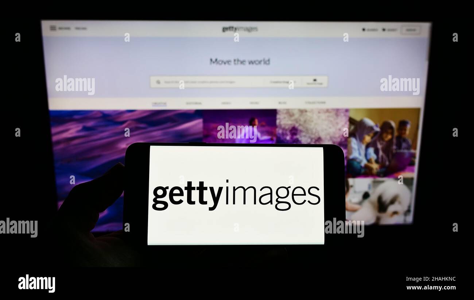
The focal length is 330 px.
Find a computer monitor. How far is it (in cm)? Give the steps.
Pixel: (238, 91)
Endpoints: (47, 91), (423, 97)
Apparent size = sqrt((423 - 47)^2 + (97 - 91)^2) = 376 px
Actual size: about 43.7 cm
Distance from the camera = focal length * actual size / apparent size = 330 * 43.7 / 376 = 38.4 cm
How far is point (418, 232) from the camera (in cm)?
42.7
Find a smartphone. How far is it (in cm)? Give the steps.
Pixel: (231, 192)
Endpoints: (125, 194), (343, 190)
Apparent size = sqrt((343 - 125)^2 + (194 - 190)^2) = 218 px
Actual size: about 15.6 cm
Distance from the camera = focal length * actual size / apparent size = 330 * 15.6 / 218 = 23.6 cm
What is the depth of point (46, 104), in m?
0.383
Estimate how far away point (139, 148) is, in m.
0.237
